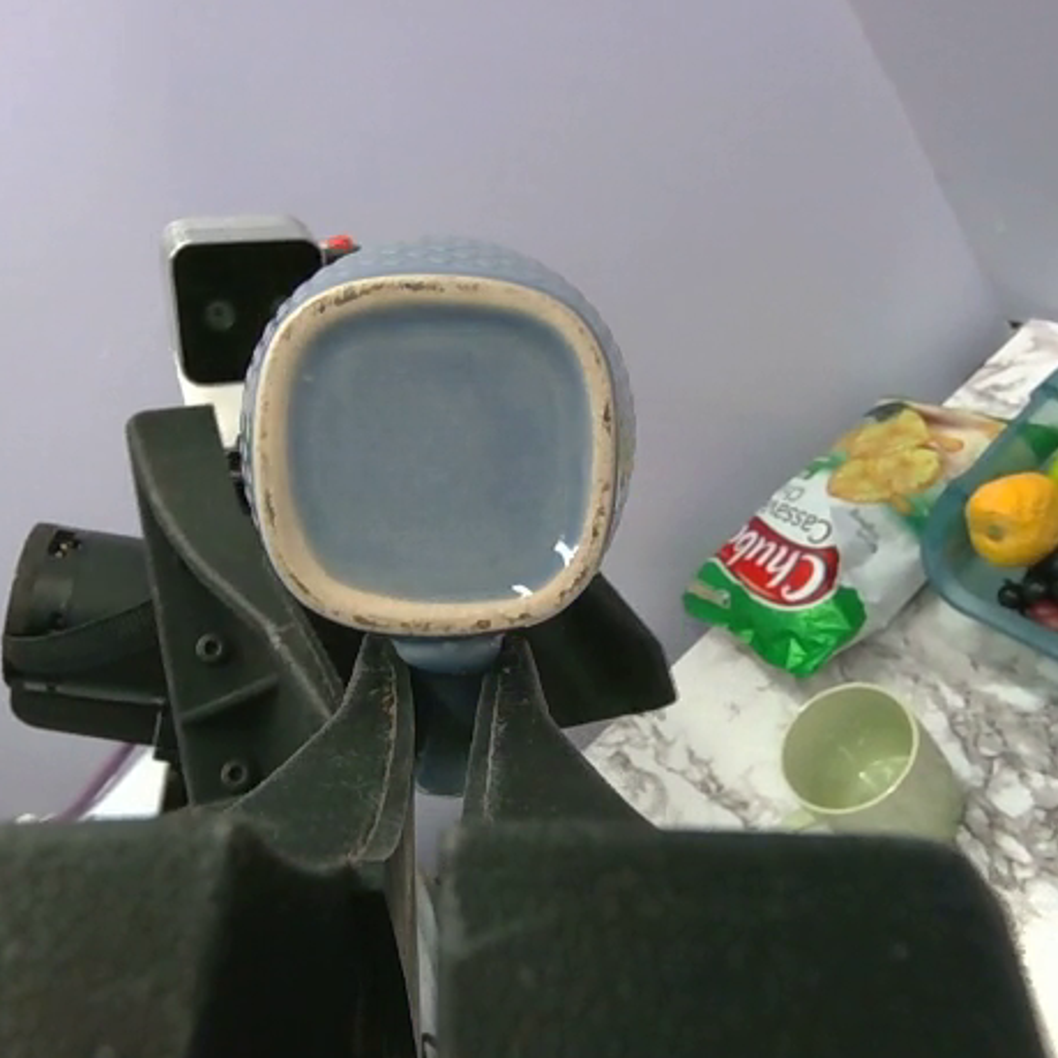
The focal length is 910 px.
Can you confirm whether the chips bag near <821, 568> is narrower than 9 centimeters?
No
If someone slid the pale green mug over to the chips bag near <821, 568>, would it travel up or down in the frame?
Up
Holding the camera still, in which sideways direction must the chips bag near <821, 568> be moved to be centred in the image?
Left
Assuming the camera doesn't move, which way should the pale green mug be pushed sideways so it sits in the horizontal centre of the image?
Left
